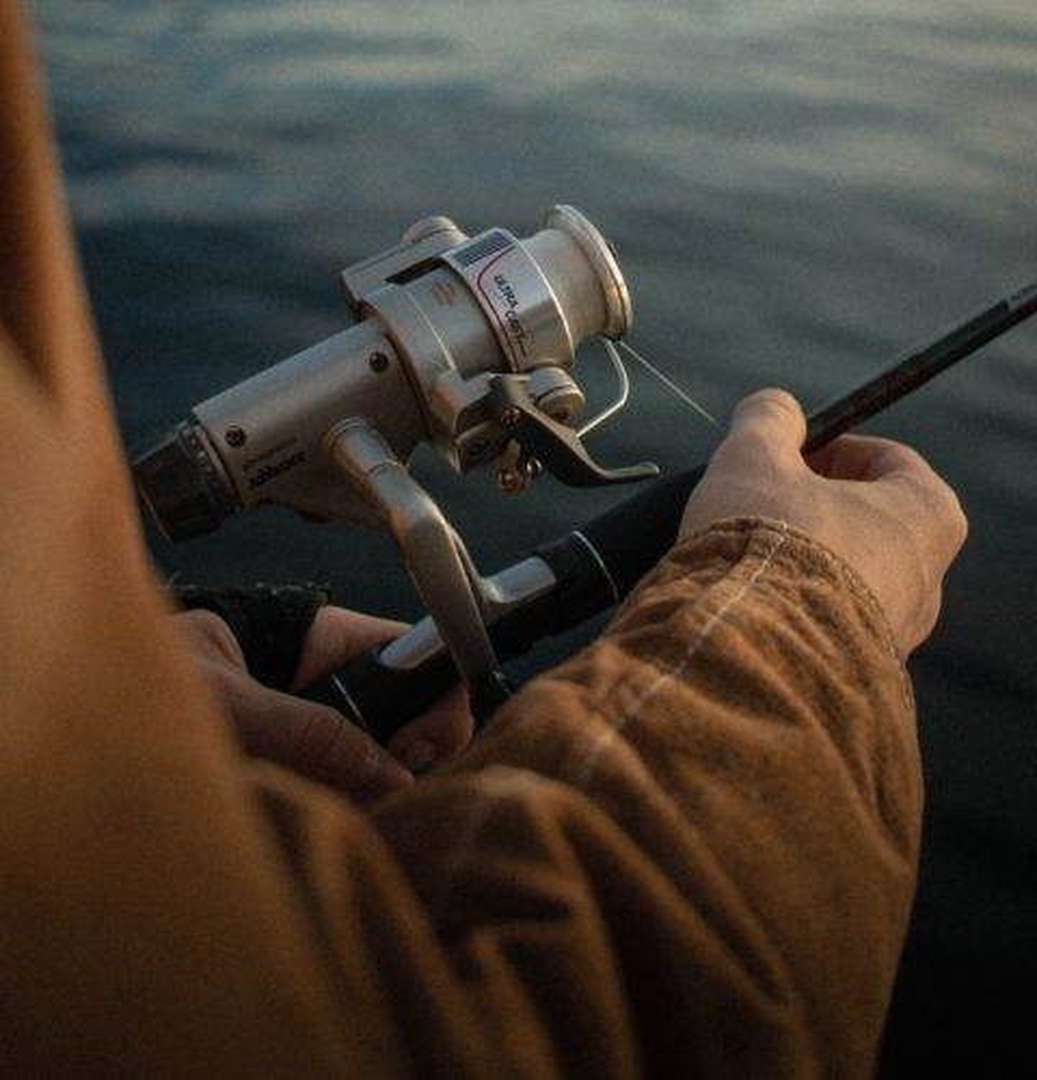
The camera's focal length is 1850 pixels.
1. Report the depth value at the spinning reel at pixel <407, 392>.
A: 485mm
B: 288mm
C: 816mm
D: 171mm
A
